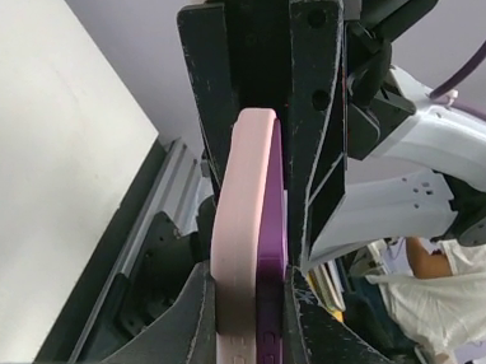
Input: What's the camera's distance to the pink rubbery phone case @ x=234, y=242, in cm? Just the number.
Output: 12.6
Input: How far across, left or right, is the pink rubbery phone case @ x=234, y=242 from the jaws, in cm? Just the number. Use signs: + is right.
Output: -0.4
